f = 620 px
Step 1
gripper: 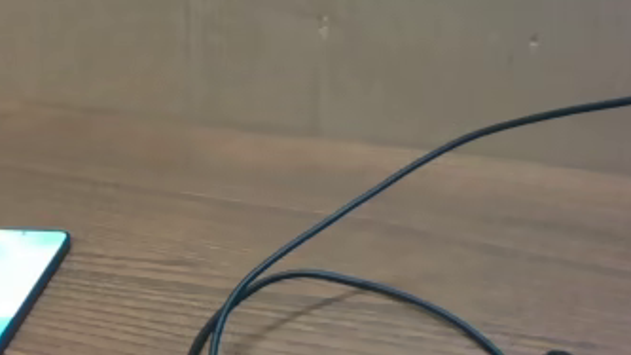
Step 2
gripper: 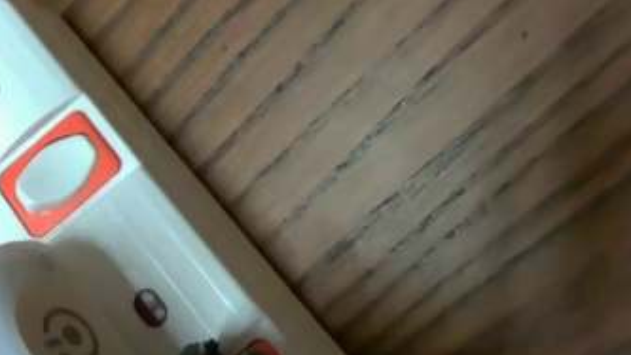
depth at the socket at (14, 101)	11.0 centimetres.
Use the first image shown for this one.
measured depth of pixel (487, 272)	45.0 centimetres.
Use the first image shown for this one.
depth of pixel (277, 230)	48.6 centimetres.
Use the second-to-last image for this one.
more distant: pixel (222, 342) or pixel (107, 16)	Pixel (107, 16).
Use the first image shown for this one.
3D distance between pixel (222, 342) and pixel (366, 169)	26.3 centimetres.
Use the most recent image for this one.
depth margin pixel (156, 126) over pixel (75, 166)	2.0 centimetres.
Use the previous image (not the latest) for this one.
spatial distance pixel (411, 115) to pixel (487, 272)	22.1 centimetres.
